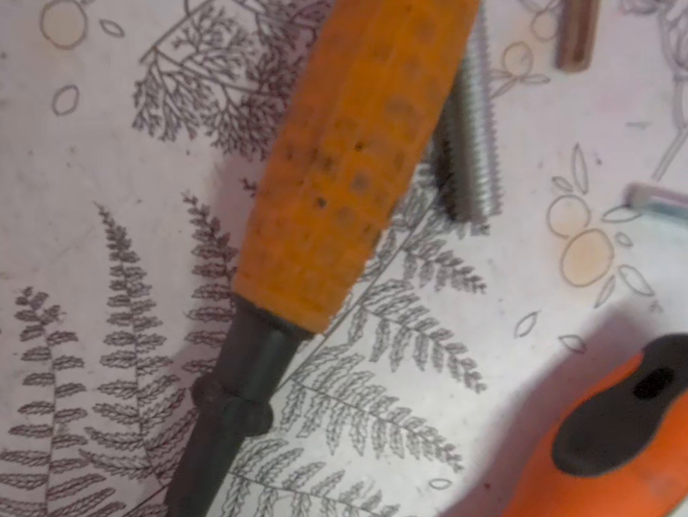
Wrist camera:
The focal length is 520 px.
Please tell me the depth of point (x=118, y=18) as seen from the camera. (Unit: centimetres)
10.9 cm

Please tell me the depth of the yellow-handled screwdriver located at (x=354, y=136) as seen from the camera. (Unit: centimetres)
9.5 cm

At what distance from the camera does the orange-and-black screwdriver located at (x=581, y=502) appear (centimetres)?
10.8 cm

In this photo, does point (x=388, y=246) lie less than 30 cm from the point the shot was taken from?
yes

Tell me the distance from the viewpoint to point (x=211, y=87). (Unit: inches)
4.5 in

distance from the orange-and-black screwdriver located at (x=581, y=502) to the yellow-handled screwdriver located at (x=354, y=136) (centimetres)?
7.9 cm

